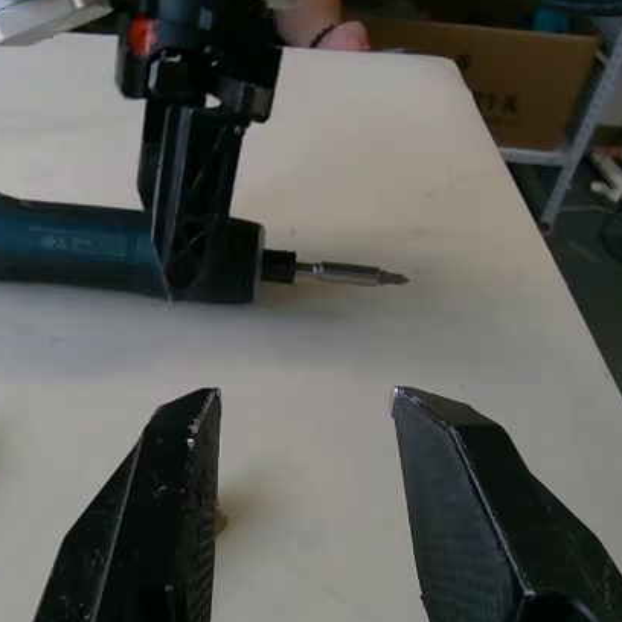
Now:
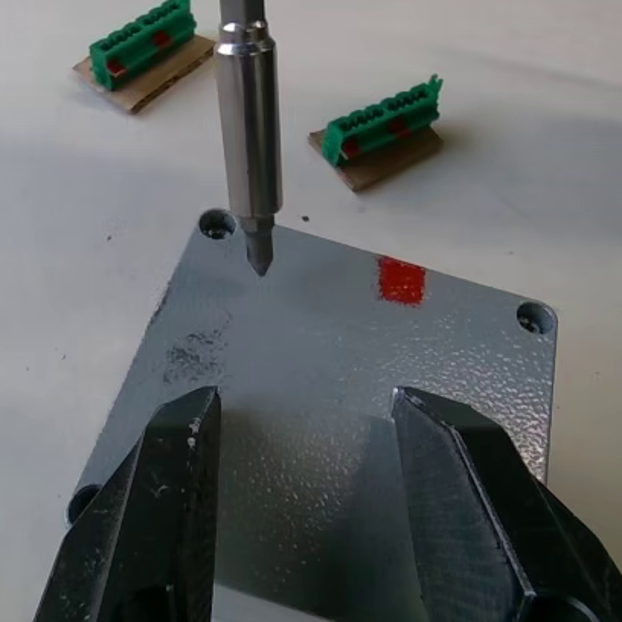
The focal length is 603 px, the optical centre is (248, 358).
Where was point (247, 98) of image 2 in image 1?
moved
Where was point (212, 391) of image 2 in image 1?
on the gripper
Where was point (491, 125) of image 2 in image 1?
[278, 480]
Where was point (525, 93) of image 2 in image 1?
[310, 428]
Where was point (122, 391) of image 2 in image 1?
out of view
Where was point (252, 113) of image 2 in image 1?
moved
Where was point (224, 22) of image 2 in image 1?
moved
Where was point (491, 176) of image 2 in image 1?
[284, 549]
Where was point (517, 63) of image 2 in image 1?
[298, 392]
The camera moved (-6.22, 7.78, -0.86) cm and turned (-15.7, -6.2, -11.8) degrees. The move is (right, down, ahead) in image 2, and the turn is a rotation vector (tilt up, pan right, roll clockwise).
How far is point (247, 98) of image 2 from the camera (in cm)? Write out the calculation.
Same point in image 1: it moved, so can't triangulate
Depth ~ 8.5 cm
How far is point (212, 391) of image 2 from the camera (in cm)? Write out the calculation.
Same point in image 1: it moves with the camera, so can't triangulate
Depth ~ 9.7 cm
